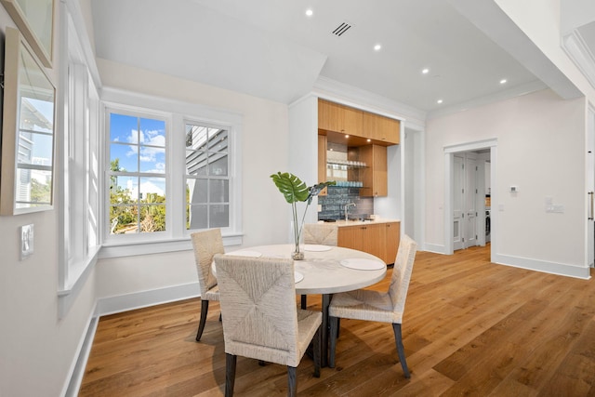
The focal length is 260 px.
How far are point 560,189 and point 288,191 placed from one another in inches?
187

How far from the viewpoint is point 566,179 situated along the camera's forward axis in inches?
161

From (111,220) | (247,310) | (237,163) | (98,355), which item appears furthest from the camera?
(237,163)

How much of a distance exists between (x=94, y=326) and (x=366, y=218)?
4.20 m

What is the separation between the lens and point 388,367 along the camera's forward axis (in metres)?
1.88

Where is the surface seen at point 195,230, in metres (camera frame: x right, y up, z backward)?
(-1.32, -0.41, -3.37)

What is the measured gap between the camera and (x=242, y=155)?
11.8ft

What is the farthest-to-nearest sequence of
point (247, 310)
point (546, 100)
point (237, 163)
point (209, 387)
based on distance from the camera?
point (546, 100), point (237, 163), point (209, 387), point (247, 310)

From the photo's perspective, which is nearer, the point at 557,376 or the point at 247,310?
the point at 247,310

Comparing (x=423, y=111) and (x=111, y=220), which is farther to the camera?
(x=423, y=111)

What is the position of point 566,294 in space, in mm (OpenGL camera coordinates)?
(3449, -1227, -3322)

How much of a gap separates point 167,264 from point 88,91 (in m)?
1.95

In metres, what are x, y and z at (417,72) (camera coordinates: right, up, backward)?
(1.93, 2.01, -4.15)

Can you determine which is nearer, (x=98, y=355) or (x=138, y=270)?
(x=98, y=355)

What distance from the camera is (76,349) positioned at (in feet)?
6.02

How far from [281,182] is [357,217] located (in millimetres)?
3260

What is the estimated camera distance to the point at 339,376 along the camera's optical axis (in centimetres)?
179

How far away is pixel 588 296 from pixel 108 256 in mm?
5704

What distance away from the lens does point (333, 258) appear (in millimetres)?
2217

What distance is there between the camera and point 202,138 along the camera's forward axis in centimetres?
343

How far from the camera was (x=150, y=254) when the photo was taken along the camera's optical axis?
9.75ft

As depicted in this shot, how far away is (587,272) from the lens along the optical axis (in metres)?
3.92

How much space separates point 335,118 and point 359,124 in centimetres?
53
